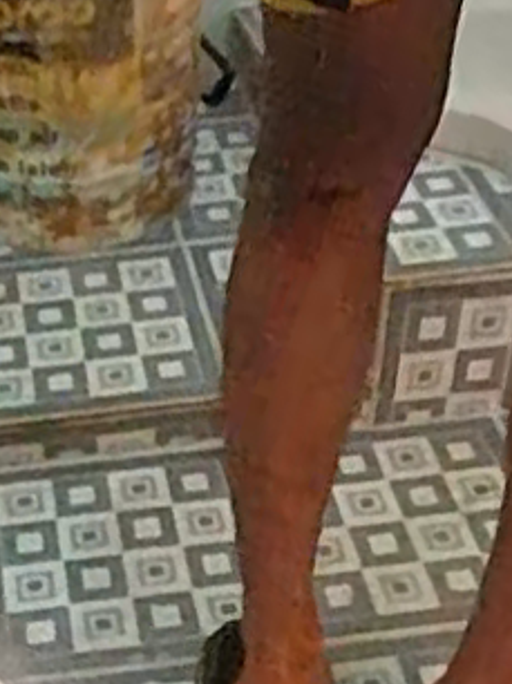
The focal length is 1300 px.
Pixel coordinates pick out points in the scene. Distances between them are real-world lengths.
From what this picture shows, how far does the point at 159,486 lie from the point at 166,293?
218 mm

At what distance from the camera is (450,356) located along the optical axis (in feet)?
3.881

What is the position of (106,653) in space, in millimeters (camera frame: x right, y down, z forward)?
(-117, 244, 994)

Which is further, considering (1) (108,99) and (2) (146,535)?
(1) (108,99)

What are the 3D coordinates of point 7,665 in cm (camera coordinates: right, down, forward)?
(-19.4, 25.2, 98.5)

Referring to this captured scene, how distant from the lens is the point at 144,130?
1.267m

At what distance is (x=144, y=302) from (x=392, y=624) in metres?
0.424

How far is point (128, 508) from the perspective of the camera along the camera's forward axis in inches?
44.15

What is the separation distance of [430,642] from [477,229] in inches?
15.31

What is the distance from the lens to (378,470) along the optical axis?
117.1cm

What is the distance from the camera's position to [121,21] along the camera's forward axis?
1192 mm

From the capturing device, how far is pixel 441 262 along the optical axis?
3.852 feet

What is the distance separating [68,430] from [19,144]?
29.2 cm

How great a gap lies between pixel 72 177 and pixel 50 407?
0.249 meters

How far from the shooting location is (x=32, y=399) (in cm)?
116.4

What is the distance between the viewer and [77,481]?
113.9cm

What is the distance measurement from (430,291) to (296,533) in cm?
37.1

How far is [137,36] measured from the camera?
47.70 inches

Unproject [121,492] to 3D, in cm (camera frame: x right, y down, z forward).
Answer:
(-11.8, 13.3, 113.6)
